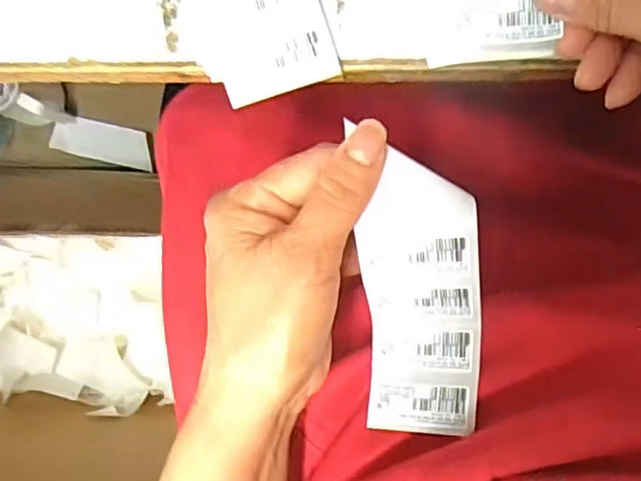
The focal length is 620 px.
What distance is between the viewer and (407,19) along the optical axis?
11.32 inches

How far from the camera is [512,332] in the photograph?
0.900 ft

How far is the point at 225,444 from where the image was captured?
0.248m

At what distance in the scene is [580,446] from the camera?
21.2 cm

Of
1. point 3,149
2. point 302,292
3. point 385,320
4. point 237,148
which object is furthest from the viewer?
point 3,149

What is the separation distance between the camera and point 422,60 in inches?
11.23

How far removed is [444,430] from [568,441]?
6.6 cm

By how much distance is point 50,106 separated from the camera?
89.4 centimetres

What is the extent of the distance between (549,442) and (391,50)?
18.5 centimetres

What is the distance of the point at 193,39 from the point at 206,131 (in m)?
0.107

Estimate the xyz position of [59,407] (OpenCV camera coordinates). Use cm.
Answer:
(-41.4, 27.3, 106.2)

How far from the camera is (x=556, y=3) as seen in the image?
23.8 centimetres

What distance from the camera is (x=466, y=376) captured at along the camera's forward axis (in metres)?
0.273

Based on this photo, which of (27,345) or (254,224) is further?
(27,345)

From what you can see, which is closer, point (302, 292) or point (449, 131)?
point (302, 292)

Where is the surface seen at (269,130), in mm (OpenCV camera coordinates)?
(-30, -69, 407)

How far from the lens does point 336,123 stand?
431 mm

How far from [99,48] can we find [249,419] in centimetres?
18.7

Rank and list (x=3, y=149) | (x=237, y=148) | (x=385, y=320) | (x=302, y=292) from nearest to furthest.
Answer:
(x=302, y=292), (x=385, y=320), (x=237, y=148), (x=3, y=149)

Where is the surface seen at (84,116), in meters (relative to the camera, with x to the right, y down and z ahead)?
(-0.315, -0.167, 0.924)

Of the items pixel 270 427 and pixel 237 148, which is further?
pixel 237 148

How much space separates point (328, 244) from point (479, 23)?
112 mm

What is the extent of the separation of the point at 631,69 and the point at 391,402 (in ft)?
0.586
